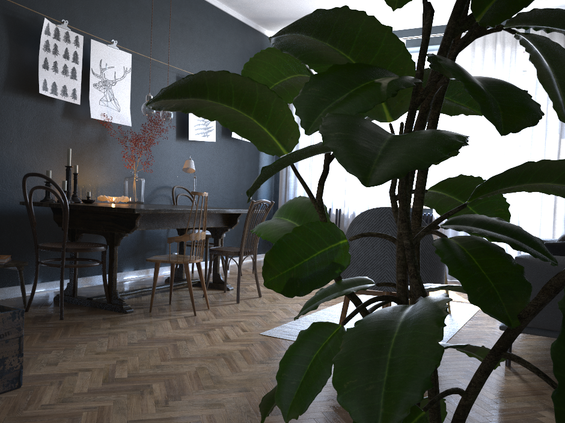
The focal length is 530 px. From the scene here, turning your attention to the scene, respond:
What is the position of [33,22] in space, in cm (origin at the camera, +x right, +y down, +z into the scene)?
(-187, -142, 407)

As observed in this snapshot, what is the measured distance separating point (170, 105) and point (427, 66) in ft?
20.7

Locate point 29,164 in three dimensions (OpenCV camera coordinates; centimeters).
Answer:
(-193, -36, 409)

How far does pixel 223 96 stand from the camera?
0.75 metres

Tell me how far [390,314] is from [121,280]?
4.68m

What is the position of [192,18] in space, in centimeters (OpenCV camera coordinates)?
(-95, -203, 568)

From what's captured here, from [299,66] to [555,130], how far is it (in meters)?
5.34

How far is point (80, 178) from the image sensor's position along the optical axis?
451cm

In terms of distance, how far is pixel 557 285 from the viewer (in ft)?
1.80

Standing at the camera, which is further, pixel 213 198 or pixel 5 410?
pixel 213 198

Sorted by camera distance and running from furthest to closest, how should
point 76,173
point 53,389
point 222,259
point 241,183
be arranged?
point 241,183 > point 222,259 > point 76,173 > point 53,389

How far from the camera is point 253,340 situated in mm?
3068

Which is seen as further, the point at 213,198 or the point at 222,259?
the point at 213,198

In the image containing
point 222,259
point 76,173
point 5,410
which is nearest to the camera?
point 5,410

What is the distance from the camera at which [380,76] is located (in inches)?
25.4

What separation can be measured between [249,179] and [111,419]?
503 centimetres

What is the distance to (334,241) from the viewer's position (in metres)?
0.75

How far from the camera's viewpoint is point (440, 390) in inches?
92.8

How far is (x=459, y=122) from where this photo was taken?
5942 mm

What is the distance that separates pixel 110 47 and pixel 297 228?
4372mm

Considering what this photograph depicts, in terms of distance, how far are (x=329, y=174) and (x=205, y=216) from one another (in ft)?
10.5

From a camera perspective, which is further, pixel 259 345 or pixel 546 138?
pixel 546 138

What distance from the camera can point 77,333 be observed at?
306cm
